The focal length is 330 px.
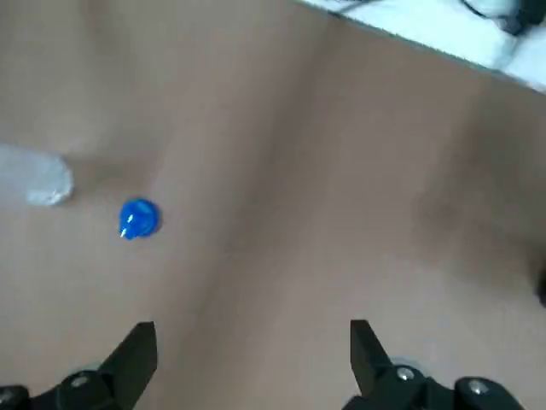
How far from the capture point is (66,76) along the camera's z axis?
580mm

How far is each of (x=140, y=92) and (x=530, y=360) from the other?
76.7cm

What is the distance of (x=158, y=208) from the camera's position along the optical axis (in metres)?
0.57

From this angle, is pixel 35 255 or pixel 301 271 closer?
pixel 301 271

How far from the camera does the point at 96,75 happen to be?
574 mm

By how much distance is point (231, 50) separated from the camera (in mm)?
551

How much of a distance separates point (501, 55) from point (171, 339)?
70.4 centimetres

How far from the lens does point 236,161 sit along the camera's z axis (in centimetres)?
55.2

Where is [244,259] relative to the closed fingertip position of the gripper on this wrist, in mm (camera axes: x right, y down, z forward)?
(-41, 33, 397)

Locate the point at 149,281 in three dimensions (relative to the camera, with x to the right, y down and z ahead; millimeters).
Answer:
(-215, 130, 569)

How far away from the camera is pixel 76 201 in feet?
1.91

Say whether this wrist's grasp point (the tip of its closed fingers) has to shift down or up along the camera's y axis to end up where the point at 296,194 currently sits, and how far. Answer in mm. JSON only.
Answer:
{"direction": "up", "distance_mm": 75}

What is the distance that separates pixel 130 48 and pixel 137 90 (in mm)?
76

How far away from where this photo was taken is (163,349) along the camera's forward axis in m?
0.57

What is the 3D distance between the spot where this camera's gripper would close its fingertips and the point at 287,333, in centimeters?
42.3

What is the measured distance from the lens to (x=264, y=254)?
54.9 centimetres

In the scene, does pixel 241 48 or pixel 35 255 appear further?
pixel 35 255

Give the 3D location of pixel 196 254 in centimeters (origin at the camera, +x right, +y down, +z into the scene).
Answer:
(-13.1, 8.2, 56.1)

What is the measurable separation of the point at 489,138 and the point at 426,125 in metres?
0.10

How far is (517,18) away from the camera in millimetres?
497

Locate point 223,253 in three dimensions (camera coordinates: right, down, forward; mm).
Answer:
(-86, 79, 556)

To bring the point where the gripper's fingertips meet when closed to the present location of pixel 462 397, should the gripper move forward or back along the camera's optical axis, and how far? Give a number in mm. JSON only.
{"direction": "back", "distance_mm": 67}

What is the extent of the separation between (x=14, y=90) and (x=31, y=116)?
2.25 inches

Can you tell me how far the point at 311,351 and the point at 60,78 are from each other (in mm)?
643

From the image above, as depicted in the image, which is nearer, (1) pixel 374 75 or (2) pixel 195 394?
(1) pixel 374 75
